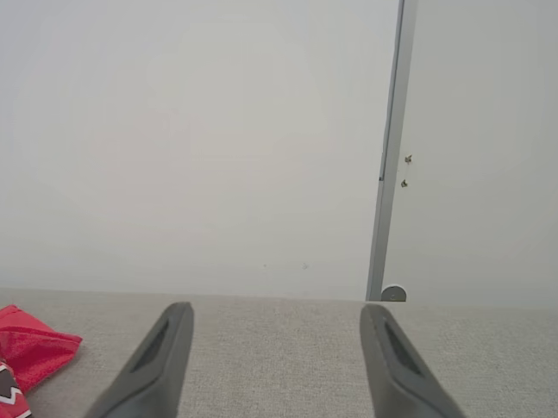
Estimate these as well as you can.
(1) Tell me how far it is between the spot at pixel [86, 250] and the spot at pixel [159, 82]. Measure in millimetres. Just the number.
Solution: 286
(2) Looking at this photo, what's the depth of the spot at pixel [327, 79]? Measure in millimetres. Just the number.
Solution: 599
(3) Which sits closer to the camera, the spot at pixel [211, 343] or the spot at pixel [486, 21], in this frame?
Solution: spot at pixel [211, 343]
(4) What's the range from the camera to the spot at pixel [159, 82]? Measure in millimetres. Just the number.
Solution: 606
